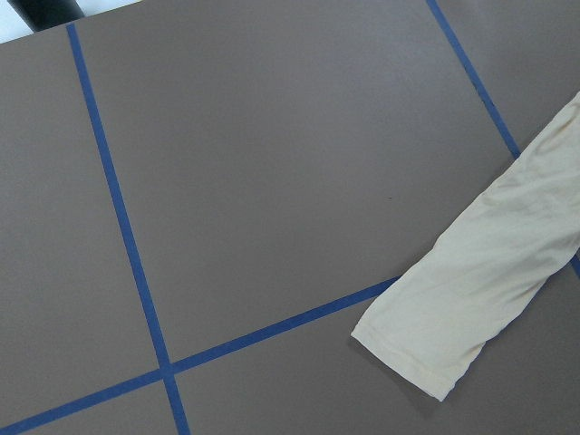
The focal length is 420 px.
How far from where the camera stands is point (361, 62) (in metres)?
0.466

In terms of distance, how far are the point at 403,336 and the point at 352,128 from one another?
216 mm

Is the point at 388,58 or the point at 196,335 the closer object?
the point at 196,335

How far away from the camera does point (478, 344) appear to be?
0.384 metres

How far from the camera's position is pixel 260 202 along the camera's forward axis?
0.423 m

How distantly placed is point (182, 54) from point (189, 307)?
27.6 centimetres

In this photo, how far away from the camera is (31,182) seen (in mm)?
426

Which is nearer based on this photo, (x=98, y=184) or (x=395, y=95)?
(x=98, y=184)

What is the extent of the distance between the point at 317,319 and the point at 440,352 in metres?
0.115

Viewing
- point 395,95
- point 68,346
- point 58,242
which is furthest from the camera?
point 395,95

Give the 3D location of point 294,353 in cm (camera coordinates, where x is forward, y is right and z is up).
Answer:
(38.6, 0.3, -12.3)

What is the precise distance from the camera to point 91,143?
0.438m

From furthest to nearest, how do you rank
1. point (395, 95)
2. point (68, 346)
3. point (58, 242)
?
point (395, 95)
point (58, 242)
point (68, 346)

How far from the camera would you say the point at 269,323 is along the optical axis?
1.288 ft

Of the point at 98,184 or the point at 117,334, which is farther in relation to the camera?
the point at 98,184

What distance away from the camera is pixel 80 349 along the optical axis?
1.263 feet

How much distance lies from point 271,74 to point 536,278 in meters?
0.339

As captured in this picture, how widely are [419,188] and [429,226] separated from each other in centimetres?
4.0

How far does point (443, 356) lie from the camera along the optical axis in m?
0.381

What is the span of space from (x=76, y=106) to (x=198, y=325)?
10.53 inches

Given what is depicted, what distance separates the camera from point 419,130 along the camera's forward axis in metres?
0.446

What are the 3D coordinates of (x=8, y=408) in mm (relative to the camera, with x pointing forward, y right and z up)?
(371, -250, -167)

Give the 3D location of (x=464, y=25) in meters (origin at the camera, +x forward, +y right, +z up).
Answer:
(0.480, 0.199, 0.222)
